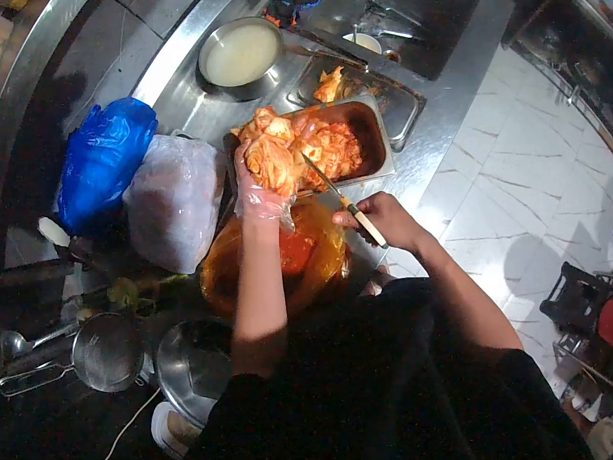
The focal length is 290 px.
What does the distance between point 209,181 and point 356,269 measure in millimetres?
391

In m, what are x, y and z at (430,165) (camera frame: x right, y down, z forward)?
(0.298, -0.157, 0.633)

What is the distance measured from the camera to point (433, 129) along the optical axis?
619mm

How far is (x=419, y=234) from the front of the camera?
38.7cm

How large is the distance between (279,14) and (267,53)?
24.5 centimetres

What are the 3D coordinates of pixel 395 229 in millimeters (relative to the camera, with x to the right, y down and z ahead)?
(127, 0, 393)

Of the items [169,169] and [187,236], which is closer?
[169,169]

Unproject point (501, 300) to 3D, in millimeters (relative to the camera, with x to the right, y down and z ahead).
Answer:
(1127, 409, 1335)

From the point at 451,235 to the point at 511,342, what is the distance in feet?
3.864

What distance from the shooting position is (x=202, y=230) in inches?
23.67

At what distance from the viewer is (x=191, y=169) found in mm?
549

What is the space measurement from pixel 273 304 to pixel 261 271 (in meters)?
0.052

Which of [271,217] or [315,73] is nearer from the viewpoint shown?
[271,217]

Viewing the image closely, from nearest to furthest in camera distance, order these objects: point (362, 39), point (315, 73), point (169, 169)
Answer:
point (169, 169)
point (315, 73)
point (362, 39)

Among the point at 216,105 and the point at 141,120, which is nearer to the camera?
the point at 141,120

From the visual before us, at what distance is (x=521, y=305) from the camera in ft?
4.307

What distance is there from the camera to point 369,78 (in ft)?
2.050

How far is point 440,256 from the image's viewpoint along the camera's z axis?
368 mm

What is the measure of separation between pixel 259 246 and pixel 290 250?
0.804ft

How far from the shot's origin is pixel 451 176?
1342 mm

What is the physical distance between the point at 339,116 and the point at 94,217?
0.562 meters

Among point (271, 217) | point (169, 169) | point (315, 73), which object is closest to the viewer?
point (271, 217)

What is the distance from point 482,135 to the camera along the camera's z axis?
1.310 metres
